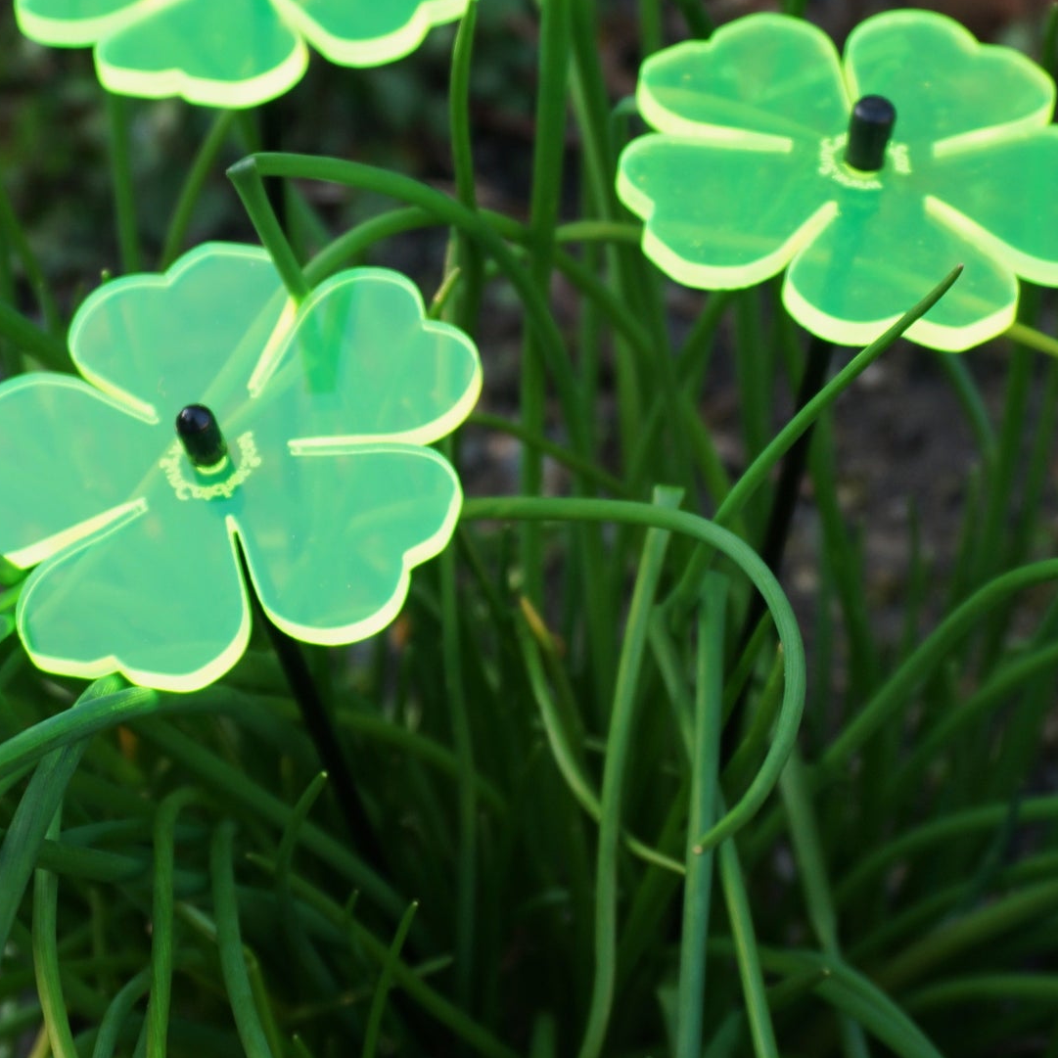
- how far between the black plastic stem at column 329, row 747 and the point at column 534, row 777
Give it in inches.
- Roughly 2.8 in.
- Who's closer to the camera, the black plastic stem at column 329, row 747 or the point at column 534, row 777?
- The black plastic stem at column 329, row 747.
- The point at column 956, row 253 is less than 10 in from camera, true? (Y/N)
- N.
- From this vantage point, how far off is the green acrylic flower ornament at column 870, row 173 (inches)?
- Roughly 14.4 in.
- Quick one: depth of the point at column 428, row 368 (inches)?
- Roughly 13.9 in.
